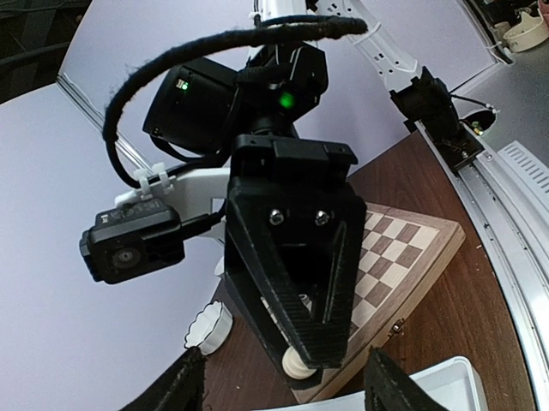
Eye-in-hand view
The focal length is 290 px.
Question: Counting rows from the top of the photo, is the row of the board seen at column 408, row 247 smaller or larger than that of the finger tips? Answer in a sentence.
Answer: The row number is smaller for the board seen at column 408, row 247.

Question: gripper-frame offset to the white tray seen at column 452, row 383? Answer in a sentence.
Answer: My fingers reach the white tray seen at column 452, row 383 once I move 14.9 cm to the right, 13.1 cm down and 5.5 cm forward.

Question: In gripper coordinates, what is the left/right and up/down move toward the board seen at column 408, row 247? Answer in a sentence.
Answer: To line the gripper up with the board seen at column 408, row 247 in its own frame, it should move 15.8 cm to the right and 9.4 cm down.

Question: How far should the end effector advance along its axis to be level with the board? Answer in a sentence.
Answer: Depth-wise, along the approach, the board lies in front of the fingers by 23.4 cm.

